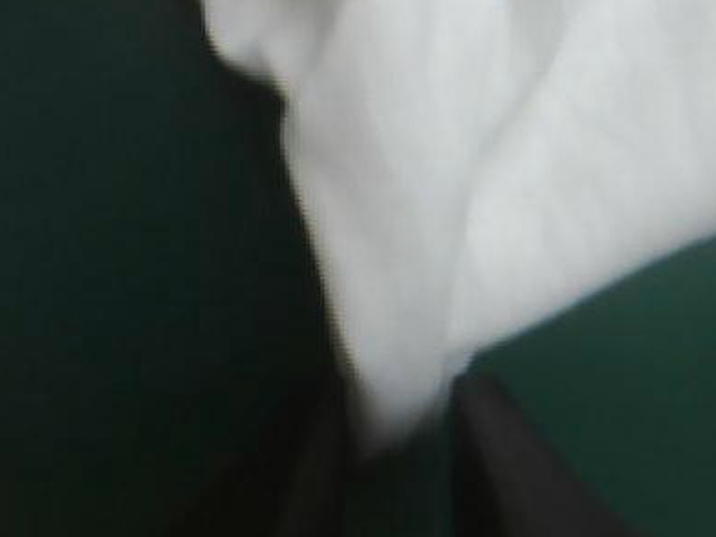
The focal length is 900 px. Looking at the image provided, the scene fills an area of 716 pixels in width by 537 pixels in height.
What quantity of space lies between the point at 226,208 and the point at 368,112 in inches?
1.17

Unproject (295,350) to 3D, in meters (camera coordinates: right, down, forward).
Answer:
(-0.008, 0.011, 0.126)

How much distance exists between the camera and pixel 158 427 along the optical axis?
0.125 meters

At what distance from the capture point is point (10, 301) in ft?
0.400

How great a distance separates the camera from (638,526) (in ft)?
0.460

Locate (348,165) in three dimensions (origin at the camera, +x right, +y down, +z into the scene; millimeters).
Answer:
(-1, -12, 101)

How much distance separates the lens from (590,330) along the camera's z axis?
132mm

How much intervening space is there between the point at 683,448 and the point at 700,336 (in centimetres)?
1.8

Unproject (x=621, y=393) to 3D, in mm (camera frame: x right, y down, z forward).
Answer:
(39, 18, 135)

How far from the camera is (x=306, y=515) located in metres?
0.086

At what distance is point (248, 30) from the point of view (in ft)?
0.346

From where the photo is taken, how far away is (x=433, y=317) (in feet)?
0.361

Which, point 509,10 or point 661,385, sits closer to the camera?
point 509,10

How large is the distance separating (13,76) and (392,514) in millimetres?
75

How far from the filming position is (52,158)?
0.119 m

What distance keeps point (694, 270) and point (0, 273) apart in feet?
0.318

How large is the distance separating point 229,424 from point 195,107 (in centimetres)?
4.3

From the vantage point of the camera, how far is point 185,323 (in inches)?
4.85

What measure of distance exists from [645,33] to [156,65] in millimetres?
64
